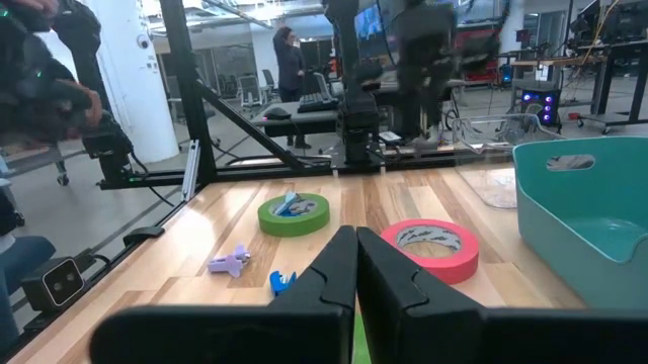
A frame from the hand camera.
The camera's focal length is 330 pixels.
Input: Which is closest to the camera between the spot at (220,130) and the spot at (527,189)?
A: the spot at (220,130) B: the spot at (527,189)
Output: B
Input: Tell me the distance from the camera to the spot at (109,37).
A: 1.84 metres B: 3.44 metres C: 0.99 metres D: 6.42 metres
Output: B
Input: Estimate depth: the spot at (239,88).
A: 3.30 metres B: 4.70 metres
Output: B
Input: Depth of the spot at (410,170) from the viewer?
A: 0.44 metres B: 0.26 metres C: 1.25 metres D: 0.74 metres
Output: D
